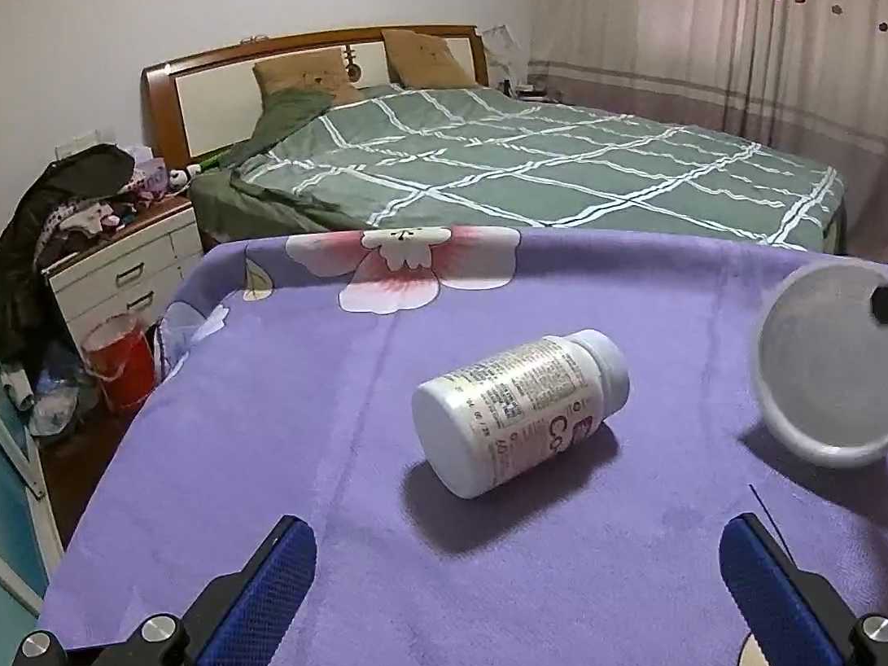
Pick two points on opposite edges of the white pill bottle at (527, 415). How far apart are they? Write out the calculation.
Real size ≈ 4.4 cm
Edges: (499, 354), (548, 459)
Size in the image = √((548 − 499)² + (459 − 354)²) = 116 px
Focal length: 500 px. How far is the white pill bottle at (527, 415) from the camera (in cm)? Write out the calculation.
Depth = focal length × real size ÷ size in the image = 500 × 4.4 ÷ 116 = 19.0 cm
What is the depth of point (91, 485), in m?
1.052
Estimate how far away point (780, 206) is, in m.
1.067
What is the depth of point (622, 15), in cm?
243.8
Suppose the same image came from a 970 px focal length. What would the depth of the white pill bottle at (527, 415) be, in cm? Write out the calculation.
Depth = focal length × real size ÷ size in the image = 970 × 4.4 ÷ 116 = 36.8 cm
